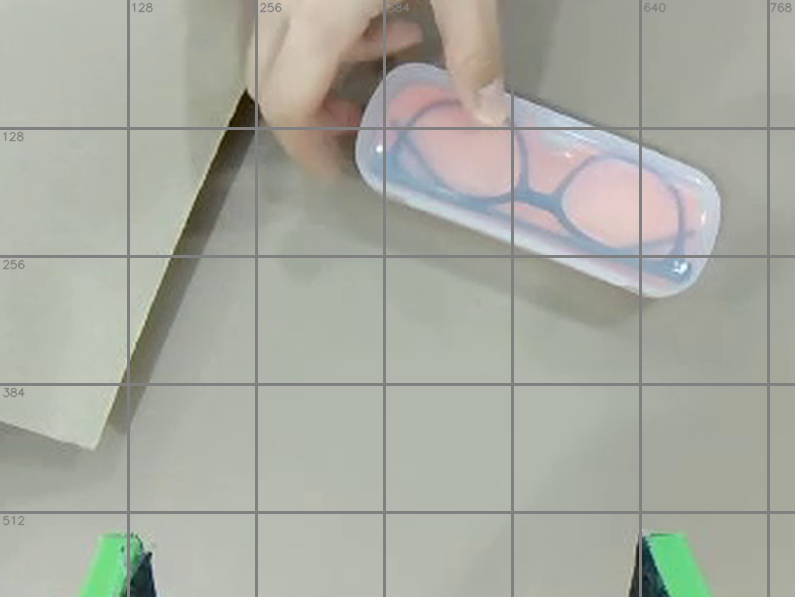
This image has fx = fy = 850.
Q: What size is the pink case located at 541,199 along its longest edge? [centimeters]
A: 16.5
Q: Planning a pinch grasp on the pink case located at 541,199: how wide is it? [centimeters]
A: 6.3
